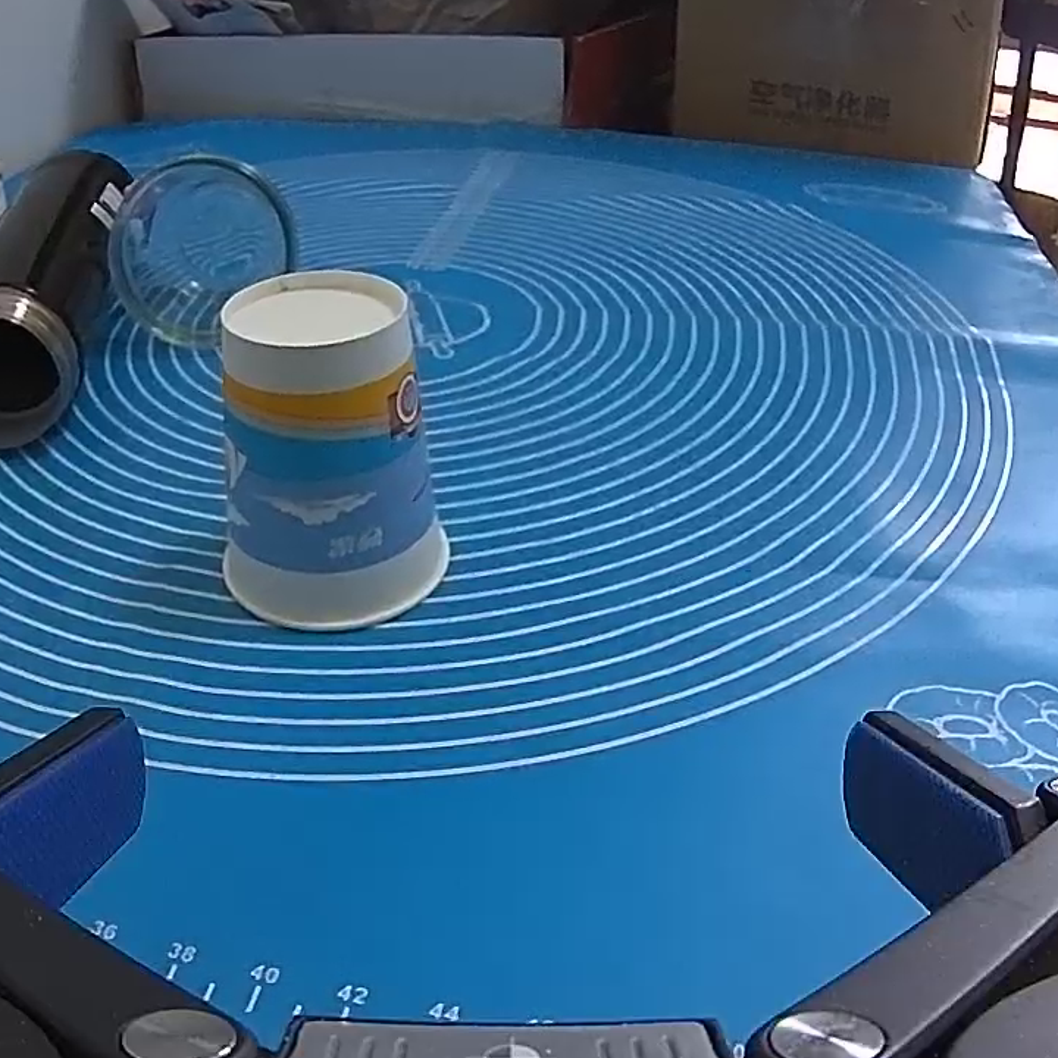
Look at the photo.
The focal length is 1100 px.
Input: If the left half of the photo were blacked out, could you still see the white paper cup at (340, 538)?
(A) yes
(B) no
Output: B
Input: If only the right half of the picture were blacked out, would the white paper cup be mostly blacked out too?
(A) yes
(B) no
Output: B
